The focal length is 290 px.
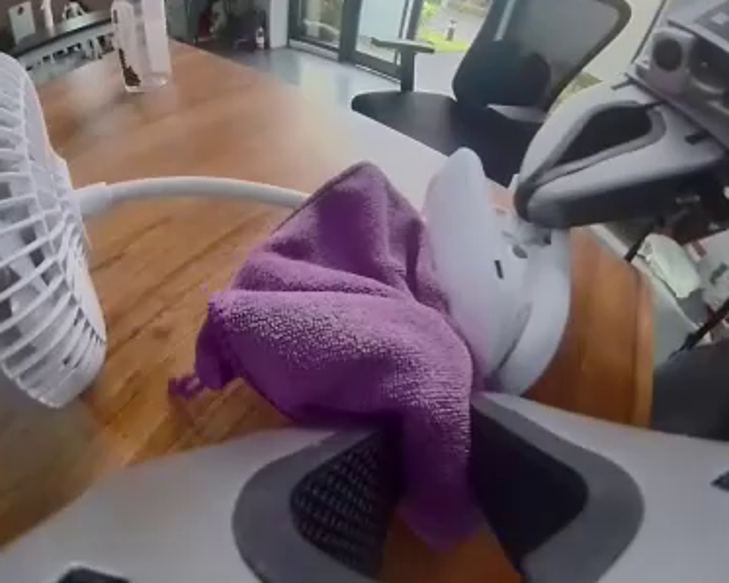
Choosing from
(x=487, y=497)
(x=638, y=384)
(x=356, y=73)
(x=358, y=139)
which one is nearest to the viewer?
(x=487, y=497)

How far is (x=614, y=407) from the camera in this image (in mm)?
137

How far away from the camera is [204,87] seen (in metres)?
0.332

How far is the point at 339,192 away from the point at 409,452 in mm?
108

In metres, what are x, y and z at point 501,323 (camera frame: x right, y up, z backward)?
(0.052, -0.014, -0.106)

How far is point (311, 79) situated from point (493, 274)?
2744 millimetres

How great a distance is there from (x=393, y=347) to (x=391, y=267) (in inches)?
1.46

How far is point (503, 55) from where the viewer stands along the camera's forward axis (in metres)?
0.715

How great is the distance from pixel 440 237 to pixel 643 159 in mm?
100

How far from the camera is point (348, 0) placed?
1968 millimetres

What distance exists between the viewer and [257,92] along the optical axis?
329 mm

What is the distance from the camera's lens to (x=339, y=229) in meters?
0.126

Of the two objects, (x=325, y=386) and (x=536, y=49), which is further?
(x=536, y=49)

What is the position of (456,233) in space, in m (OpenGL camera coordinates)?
(0.039, 0.025, -0.120)

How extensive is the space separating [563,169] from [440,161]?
0.184m

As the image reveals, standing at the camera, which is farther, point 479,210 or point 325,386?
point 479,210

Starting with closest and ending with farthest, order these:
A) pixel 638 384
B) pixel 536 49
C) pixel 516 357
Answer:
pixel 516 357
pixel 638 384
pixel 536 49

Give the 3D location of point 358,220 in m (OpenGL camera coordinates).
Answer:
(-0.003, 0.031, -0.126)

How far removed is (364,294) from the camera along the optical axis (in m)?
0.109

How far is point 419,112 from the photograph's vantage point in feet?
2.674

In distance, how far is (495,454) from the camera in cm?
7.7

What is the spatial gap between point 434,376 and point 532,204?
85 millimetres

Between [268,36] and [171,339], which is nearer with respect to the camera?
[171,339]
